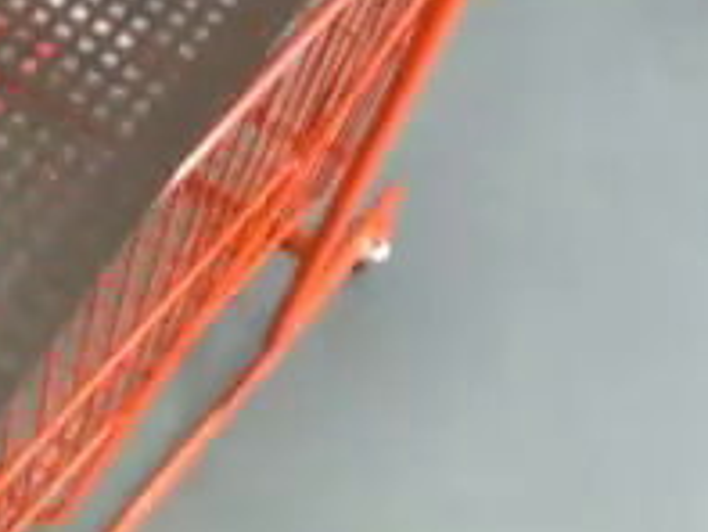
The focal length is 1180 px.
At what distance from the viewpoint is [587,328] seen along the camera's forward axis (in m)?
1.33

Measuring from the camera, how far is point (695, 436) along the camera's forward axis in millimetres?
1307

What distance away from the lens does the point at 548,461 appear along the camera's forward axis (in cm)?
126.1

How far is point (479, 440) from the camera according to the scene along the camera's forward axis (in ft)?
4.10

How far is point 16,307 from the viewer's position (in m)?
0.35

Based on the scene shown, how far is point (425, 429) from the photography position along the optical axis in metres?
1.23

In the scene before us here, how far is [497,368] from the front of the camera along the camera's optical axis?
127.6cm

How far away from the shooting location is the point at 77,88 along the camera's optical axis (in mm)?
441

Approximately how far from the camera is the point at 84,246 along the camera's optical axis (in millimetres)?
357

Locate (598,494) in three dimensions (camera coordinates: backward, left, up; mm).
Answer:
(-1258, -251, -234)
